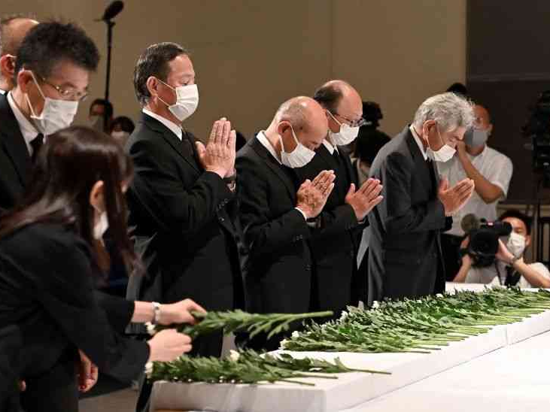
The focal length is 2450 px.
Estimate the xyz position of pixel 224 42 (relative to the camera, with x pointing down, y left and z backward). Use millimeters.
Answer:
(-1398, 431, -20954)

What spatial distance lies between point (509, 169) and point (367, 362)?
9.37 metres

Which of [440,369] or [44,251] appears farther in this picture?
[440,369]

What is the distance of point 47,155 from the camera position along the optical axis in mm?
4880

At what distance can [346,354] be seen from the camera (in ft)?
21.0

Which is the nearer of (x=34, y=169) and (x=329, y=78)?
(x=34, y=169)

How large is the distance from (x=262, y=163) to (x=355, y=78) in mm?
10846

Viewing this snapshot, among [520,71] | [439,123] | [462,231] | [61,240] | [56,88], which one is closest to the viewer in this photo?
[61,240]

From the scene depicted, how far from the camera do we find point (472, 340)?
7.06 metres

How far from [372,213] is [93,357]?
5655 mm

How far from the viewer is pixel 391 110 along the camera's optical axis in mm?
19514

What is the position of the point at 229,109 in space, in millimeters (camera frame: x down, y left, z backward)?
(-826, 386, -20954)

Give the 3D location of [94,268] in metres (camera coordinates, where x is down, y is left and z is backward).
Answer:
(0.13, 0.37, -5.00)

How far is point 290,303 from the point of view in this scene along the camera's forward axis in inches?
351

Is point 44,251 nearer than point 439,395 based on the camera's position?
Yes

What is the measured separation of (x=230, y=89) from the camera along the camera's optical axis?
20.9 meters

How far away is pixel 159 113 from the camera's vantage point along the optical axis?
7.87 metres

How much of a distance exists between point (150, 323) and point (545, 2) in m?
13.4

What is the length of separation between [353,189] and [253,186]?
927 millimetres

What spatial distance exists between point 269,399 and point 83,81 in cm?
99

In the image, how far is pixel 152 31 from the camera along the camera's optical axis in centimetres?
2119

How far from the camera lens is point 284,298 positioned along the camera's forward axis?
884cm

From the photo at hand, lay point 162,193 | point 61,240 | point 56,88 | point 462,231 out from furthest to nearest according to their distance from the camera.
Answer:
point 462,231
point 162,193
point 56,88
point 61,240
